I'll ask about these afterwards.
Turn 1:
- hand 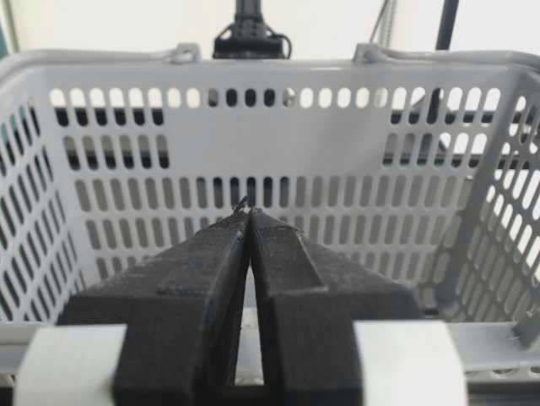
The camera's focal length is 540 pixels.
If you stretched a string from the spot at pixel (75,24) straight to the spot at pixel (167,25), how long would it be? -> 20.3 cm
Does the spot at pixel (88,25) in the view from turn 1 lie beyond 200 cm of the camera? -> no
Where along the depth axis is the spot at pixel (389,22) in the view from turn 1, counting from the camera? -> 112.6 cm
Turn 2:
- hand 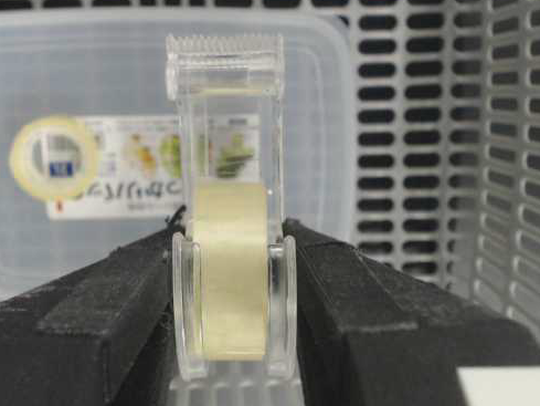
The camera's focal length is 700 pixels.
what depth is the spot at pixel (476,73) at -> 44.0 cm
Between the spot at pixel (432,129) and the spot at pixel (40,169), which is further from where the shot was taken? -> the spot at pixel (432,129)
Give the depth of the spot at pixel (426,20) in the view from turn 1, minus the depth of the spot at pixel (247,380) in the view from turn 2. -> 66.8 cm
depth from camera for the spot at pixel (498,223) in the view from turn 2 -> 43.1 cm
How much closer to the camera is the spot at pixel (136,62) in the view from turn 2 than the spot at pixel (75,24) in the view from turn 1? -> 81.7 cm
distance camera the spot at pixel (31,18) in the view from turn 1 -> 116.4 cm
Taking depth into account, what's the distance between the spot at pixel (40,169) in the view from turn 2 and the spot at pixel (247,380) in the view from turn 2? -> 20.1 cm
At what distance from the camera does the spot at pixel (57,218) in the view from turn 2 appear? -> 36.6 cm
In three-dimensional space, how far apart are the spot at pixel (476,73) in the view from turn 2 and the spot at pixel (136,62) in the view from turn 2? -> 21.4 cm
